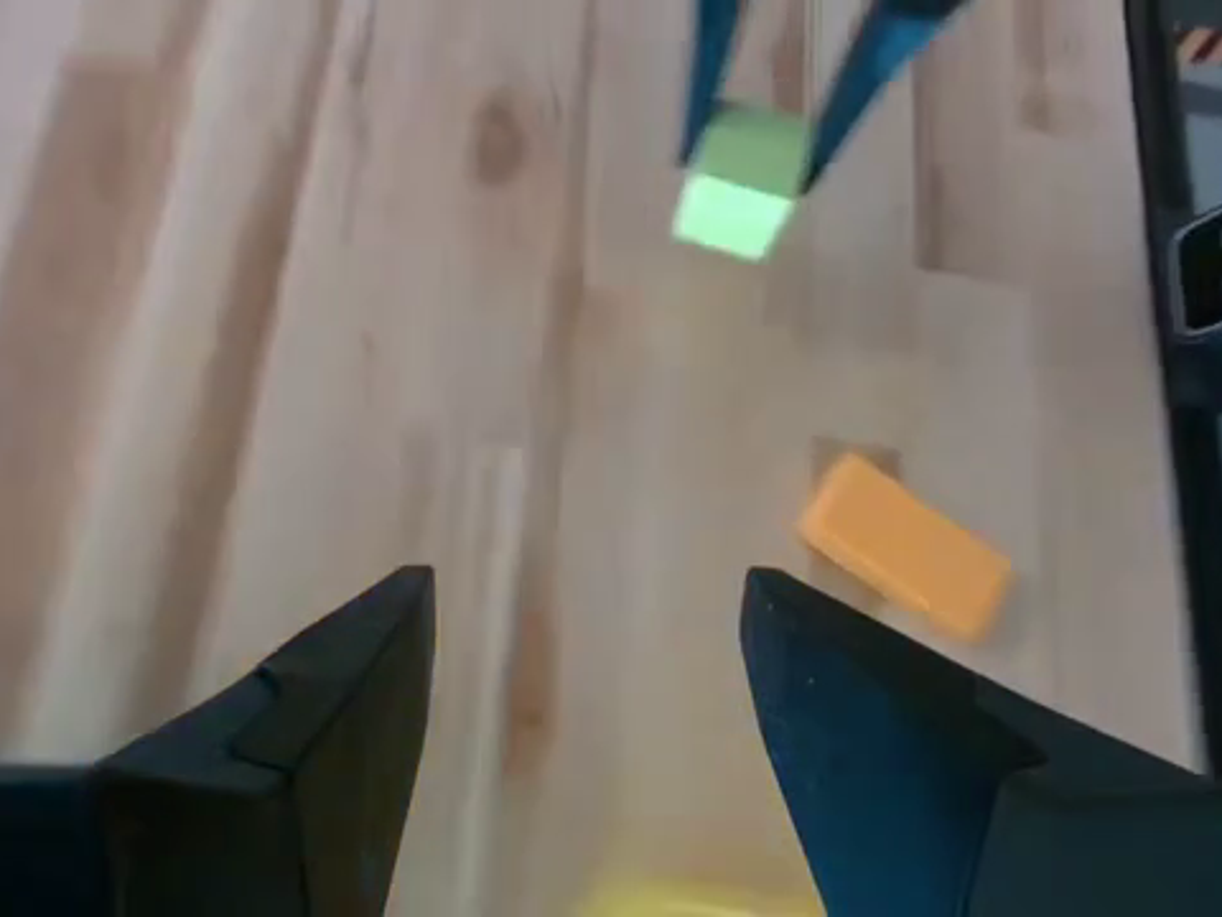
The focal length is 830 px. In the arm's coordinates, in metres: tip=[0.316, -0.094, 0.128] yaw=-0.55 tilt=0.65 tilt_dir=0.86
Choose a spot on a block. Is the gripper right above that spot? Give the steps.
Block: at (874, 531)
Where the gripper would land: (504, 666)
Gap right in the image ≈ 0.115 m
Gap up in the image ≈ 0.041 m
Image right, in the arm's axes = (cos(yaw), sin(yaw)) = (cos(-0.55), sin(-0.55)) = (0.853, -0.523)
Image up, in the arm's axes = (-sin(yaw), cos(yaw)) = (0.523, 0.853)
Move = gap right · image right + gap up · image up = 0.115 · (0.853, -0.523) + 0.041 · (0.523, 0.853) = (0.120, -0.025) m
New position = tip + move = (0.316, -0.094) + (0.120, -0.025) = (0.436, -0.119) m
Distance to move = √(0.120² + (-0.025)²) = 0.123 m
Lined up (within 0.02 m)? 0.123 ≥ 0.02, so no
